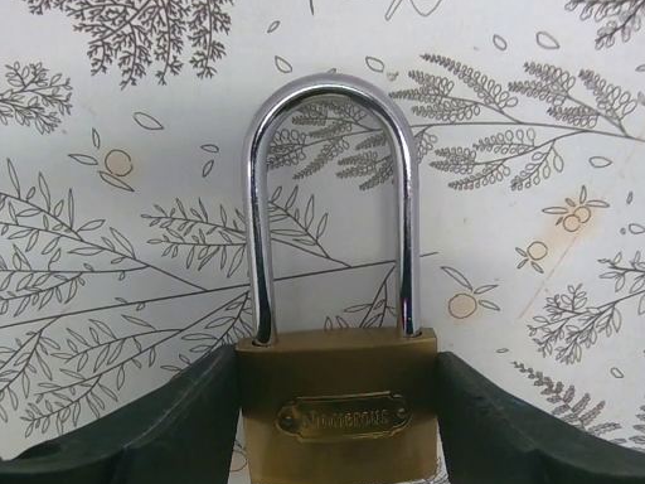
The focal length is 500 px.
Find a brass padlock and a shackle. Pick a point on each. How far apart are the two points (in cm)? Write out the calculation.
Brass padlock: at (336, 410), depth ≈ 14.0 cm
Shackle: at (320, 86), depth ≈ 13.0 cm
Difference in the image plane ≈ 8.8 cm
Depth difference = 14.0 - 13.0 = 1.0 cm
Total distance = √(difference in the image plane² + depth difference²) = √(8.8² + 1.0²) = 8.9 cm
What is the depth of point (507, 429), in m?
0.086
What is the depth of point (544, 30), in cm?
13.3
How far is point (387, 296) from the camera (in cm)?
14.9
